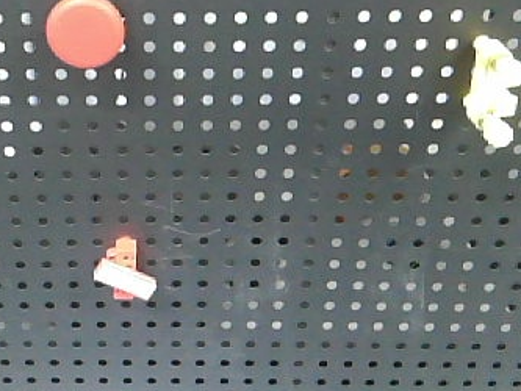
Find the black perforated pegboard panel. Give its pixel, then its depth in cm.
(290, 104), 41.8 cm
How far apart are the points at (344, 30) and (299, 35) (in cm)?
2.4
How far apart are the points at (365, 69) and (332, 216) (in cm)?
9.4
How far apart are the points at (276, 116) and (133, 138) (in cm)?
7.9
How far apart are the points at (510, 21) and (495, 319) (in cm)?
19.7
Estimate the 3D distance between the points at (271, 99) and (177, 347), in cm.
18.3
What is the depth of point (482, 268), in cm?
46.6
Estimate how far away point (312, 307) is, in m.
0.48
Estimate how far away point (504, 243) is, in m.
0.46
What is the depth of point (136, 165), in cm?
43.7
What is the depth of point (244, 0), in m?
0.39
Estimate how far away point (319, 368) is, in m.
0.50
